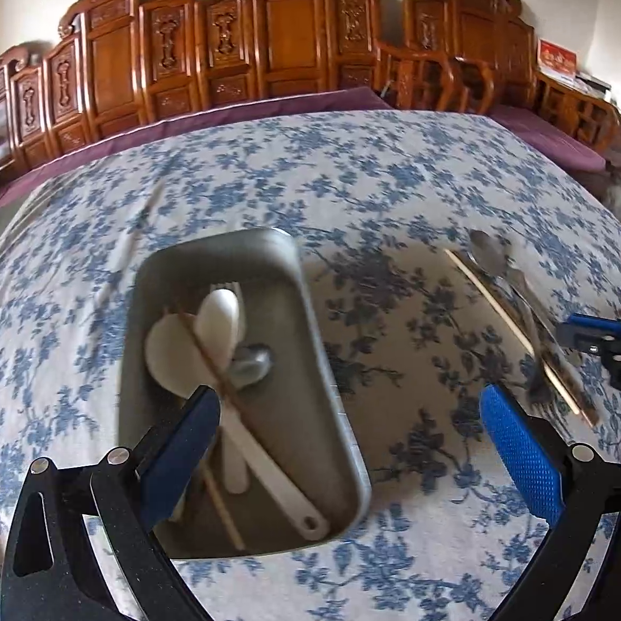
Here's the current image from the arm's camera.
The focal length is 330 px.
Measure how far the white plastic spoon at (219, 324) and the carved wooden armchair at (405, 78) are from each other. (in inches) 39 inches
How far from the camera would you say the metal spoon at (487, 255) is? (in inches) 11 inches
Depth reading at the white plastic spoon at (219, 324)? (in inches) 8 inches
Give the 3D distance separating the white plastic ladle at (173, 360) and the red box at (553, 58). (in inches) 75 inches
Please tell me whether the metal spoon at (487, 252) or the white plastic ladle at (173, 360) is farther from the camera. the metal spoon
